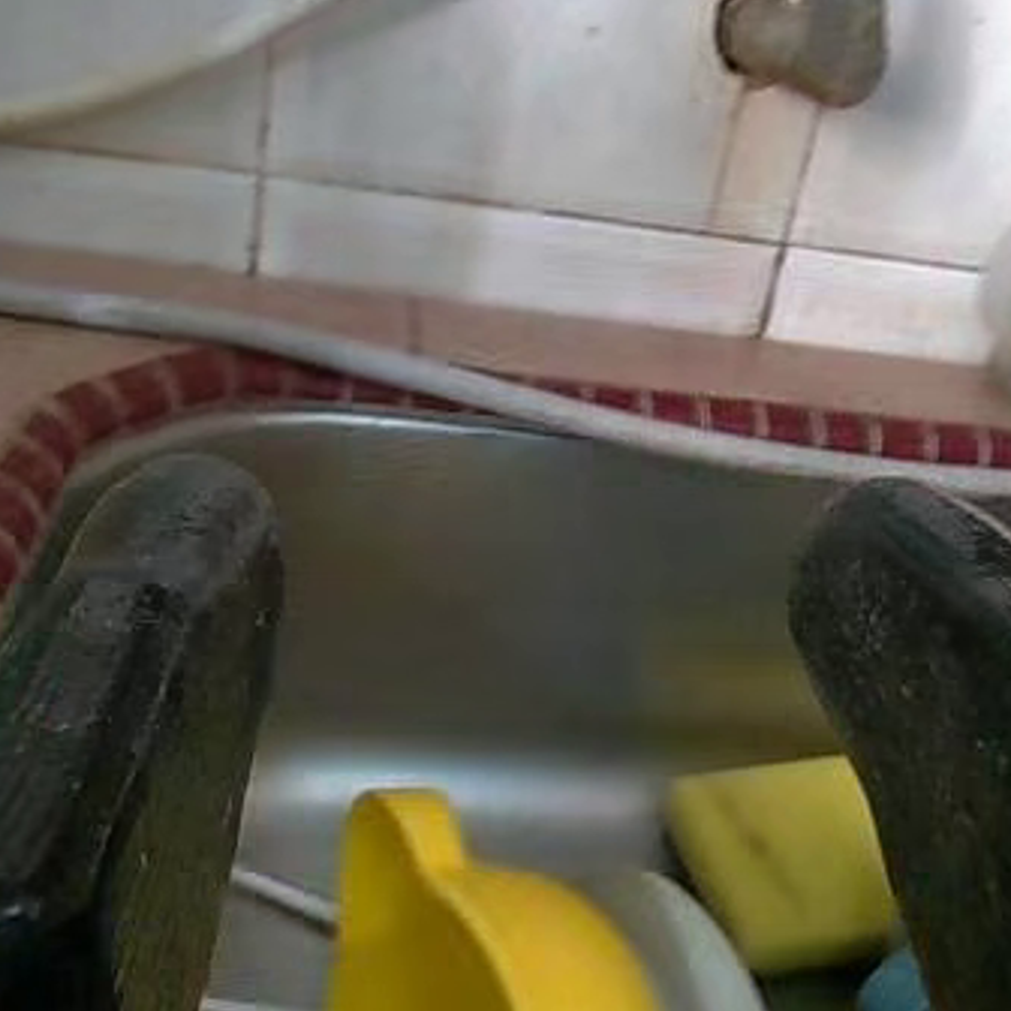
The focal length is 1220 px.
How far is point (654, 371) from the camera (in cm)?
41.8
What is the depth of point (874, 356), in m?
0.458
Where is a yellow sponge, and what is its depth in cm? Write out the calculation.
Location: (780, 847)
Opposite edges: (755, 768), (809, 966)
Span in pixels = sqrt((809 - 755)^2 + (966 - 768)^2) = 205 px
Real span: about 6.6 cm
Depth = focal length * real span / span in pixels = 1220 * 6.6 / 205 = 39.3 cm
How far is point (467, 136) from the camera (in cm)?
42.0
